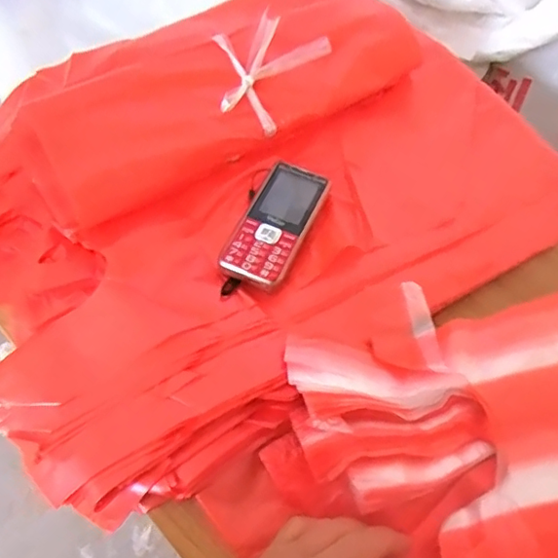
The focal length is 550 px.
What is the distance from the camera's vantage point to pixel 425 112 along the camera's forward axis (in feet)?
1.791

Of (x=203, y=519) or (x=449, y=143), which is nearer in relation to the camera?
(x=203, y=519)

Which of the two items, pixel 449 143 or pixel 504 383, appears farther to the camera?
pixel 449 143

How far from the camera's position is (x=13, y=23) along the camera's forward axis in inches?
22.26

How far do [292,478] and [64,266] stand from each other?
0.807ft

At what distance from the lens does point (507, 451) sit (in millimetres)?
355

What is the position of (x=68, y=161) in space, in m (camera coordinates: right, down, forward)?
(-0.167, -0.093, 0.434)

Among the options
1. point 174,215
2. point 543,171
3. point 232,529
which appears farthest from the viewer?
point 543,171

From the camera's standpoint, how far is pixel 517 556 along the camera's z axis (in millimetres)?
324

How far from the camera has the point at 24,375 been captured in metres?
0.400

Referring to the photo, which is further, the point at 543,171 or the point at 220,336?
the point at 543,171

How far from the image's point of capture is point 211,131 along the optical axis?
0.482 m

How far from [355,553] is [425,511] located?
6.6 centimetres

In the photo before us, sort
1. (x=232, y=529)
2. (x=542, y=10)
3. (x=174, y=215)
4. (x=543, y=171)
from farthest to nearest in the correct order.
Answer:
(x=542, y=10), (x=543, y=171), (x=174, y=215), (x=232, y=529)

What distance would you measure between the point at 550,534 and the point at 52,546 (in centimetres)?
66.7

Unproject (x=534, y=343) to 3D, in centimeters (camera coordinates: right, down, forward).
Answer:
(17.6, 4.5, 39.3)

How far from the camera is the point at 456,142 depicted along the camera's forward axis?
0.532m

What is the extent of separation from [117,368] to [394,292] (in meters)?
0.226

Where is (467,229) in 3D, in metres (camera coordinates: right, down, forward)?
(0.162, -0.042, 0.492)

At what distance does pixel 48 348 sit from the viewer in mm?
405

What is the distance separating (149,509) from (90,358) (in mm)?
116

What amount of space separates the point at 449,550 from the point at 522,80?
0.560 metres

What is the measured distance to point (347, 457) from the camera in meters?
0.356
